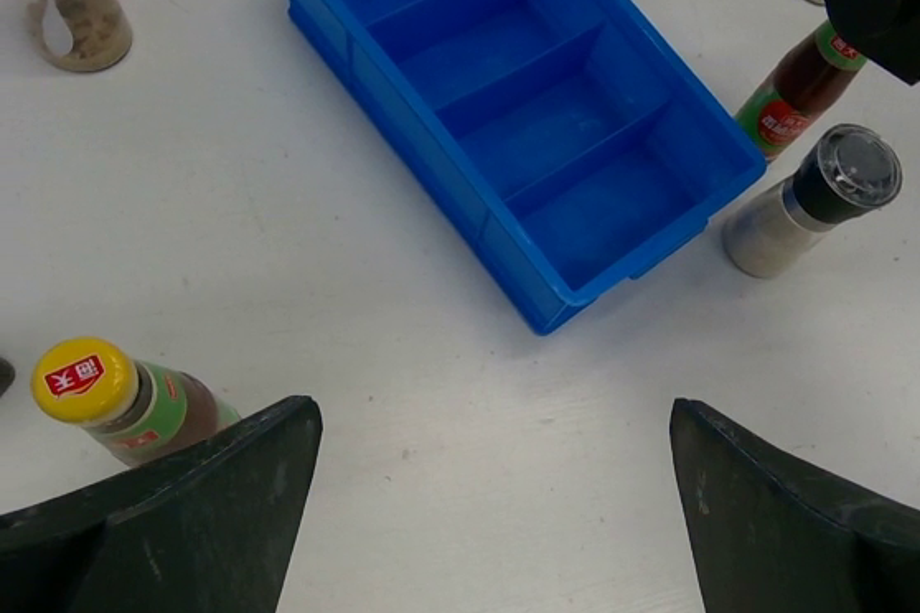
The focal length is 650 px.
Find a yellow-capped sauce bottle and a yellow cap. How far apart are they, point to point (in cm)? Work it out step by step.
Yellow-capped sauce bottle: pixel (149, 411), depth ≈ 27.0 cm
Yellow cap: pixel (86, 381), depth ≈ 23.9 cm
Offset across the image ≈ 1.6 cm
Depth offset = 27.0 - 23.9 = 3.1 cm
Distance = √(offset across the image² + depth offset²) = √(1.6² + 3.1²) = 3.5 cm
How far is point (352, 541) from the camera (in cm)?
41.7
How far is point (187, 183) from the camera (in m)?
0.46
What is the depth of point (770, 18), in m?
0.63
